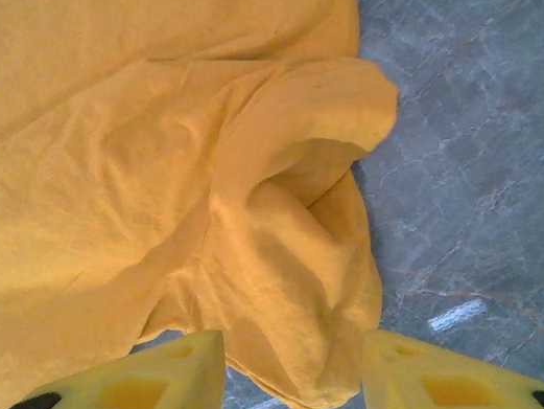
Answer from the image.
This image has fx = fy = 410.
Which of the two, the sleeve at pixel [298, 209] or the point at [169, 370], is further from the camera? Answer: the sleeve at pixel [298, 209]
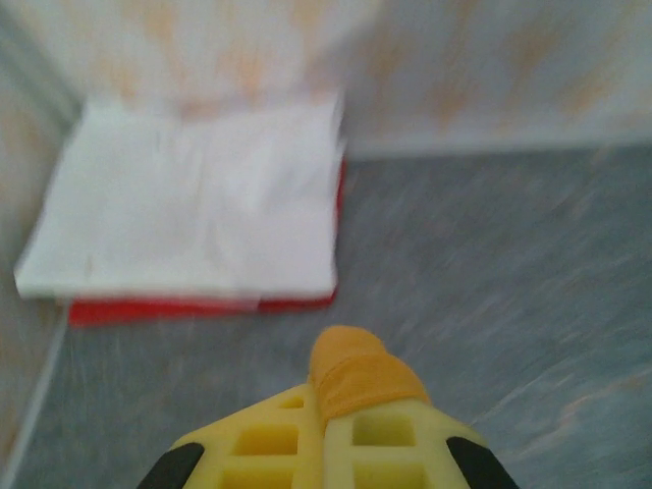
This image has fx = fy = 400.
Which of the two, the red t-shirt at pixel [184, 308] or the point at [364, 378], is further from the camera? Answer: the red t-shirt at pixel [184, 308]
